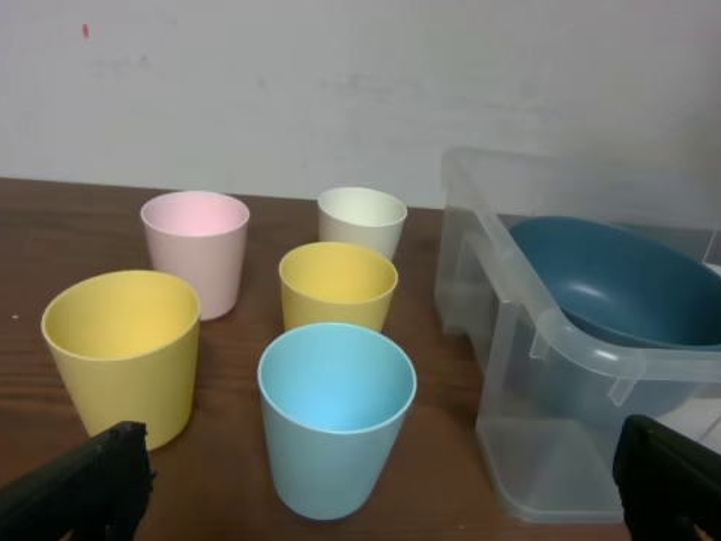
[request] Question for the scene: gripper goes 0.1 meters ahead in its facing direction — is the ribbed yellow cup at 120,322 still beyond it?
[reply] Yes
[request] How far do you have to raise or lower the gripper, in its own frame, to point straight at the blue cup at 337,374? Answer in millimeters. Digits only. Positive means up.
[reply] -102
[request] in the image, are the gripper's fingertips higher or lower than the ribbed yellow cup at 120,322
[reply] Lower
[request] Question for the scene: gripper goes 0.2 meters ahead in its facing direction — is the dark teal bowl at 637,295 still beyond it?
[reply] Yes
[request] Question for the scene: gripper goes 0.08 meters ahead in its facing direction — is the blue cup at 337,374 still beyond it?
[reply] Yes
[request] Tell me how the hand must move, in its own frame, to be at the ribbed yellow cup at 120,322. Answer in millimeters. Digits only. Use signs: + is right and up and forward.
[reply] [-152, -84, 178]
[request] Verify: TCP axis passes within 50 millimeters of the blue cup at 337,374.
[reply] No
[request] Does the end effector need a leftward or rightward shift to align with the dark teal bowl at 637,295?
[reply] right
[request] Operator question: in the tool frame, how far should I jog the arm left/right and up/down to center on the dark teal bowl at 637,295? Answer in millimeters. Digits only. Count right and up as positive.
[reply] [218, -121]
